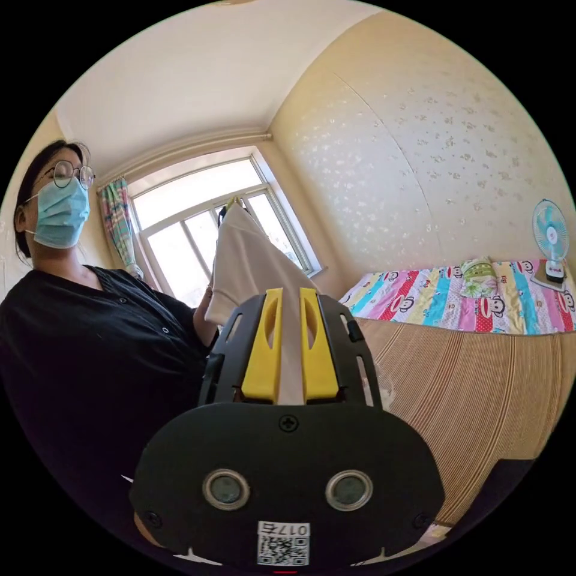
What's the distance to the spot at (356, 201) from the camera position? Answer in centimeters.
I'd say 161.9 centimeters.
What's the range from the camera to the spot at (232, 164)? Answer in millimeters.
Approximately 1978 millimeters.
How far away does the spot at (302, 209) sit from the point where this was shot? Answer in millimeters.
Roughly 2137 millimeters.
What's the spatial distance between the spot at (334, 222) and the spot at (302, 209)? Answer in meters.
I get 0.479 meters.
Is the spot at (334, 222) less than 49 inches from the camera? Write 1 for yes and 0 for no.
0
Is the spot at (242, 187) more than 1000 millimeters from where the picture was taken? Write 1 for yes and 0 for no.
1
